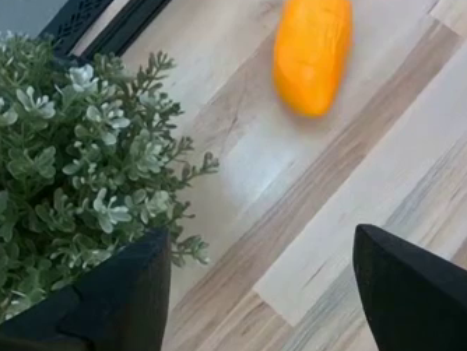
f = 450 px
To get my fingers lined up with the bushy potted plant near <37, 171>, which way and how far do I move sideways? left by 9.1 cm
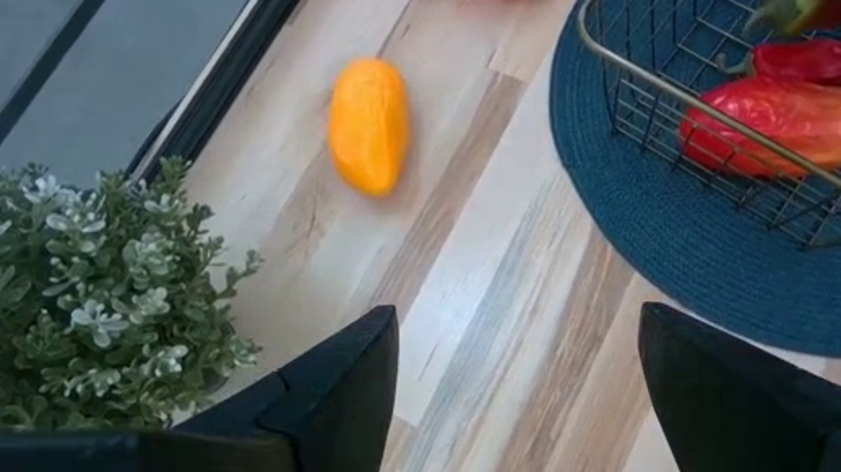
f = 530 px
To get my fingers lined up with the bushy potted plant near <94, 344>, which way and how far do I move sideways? left by 17.1 cm
